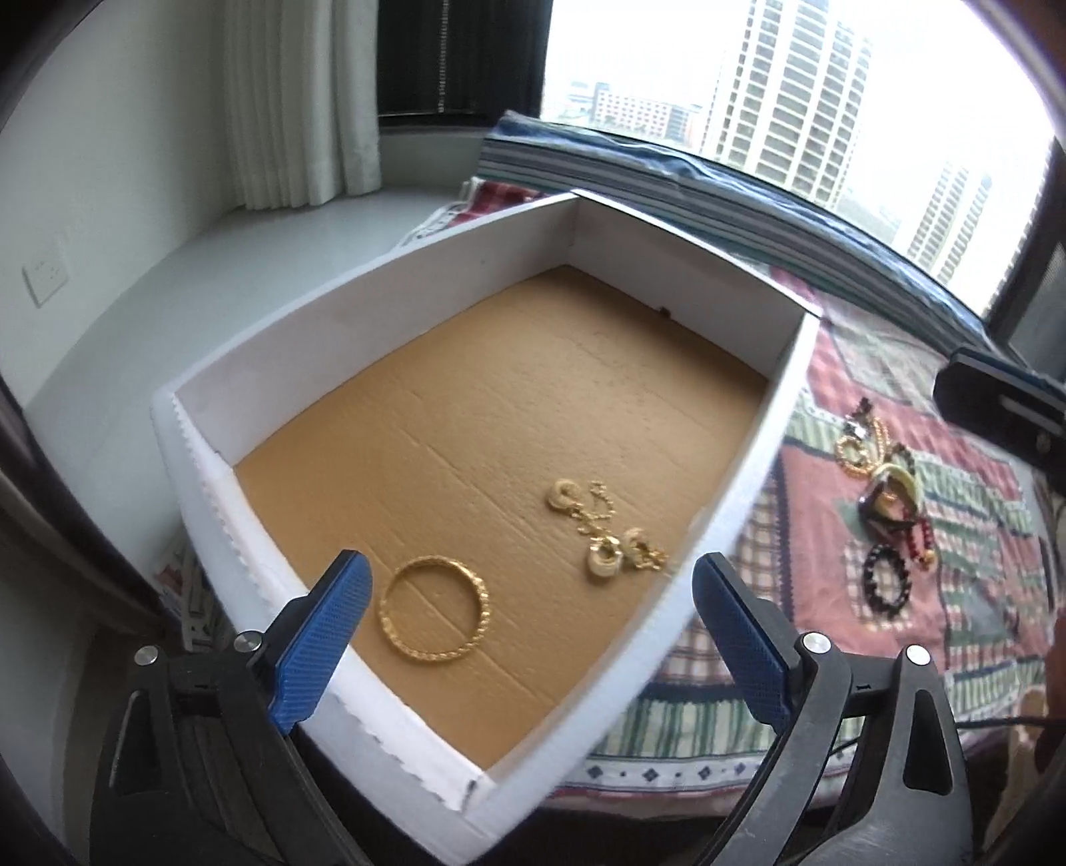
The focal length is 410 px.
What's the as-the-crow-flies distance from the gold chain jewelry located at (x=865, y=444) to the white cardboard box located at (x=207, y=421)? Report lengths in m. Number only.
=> 0.638
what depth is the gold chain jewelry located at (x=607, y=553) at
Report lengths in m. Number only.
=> 0.263
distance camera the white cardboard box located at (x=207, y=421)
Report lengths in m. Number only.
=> 0.233
